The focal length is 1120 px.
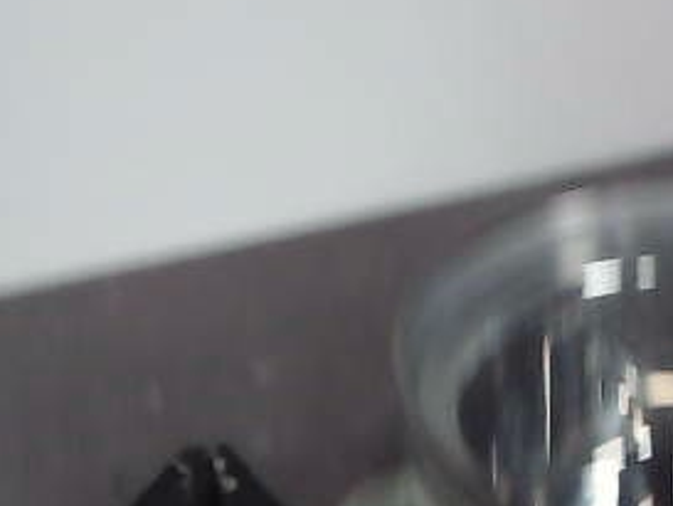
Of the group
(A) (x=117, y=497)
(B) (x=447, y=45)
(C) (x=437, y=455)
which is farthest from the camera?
(B) (x=447, y=45)

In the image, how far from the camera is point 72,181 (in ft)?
2.581

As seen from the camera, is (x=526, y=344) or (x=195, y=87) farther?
(x=195, y=87)

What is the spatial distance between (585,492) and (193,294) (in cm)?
40.1

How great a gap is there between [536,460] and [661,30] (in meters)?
0.571

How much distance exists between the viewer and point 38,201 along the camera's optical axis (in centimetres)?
78.4

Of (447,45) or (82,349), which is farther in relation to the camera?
(447,45)

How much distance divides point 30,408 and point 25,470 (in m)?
0.064

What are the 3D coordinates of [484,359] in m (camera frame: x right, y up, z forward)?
(0.048, -0.035, 0.378)

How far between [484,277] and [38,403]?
1.134ft

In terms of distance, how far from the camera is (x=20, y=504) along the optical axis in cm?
55.6

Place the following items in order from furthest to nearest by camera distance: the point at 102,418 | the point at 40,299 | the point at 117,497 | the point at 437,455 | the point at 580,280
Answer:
the point at 40,299, the point at 102,418, the point at 117,497, the point at 580,280, the point at 437,455

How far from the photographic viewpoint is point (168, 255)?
0.828 metres

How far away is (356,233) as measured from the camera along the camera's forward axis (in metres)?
0.831

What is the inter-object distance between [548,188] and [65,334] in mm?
383

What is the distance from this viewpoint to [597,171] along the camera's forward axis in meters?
0.901

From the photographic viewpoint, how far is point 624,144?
3.008 feet

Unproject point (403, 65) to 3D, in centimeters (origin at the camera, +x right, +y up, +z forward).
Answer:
(4.8, 13.7, 83.1)

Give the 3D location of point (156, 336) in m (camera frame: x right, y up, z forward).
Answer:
(-0.115, -0.054, 0.710)

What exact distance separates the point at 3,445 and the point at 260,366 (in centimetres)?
15.5

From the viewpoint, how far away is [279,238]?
83.7 centimetres

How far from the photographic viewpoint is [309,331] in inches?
27.33

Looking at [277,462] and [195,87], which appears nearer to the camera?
[277,462]
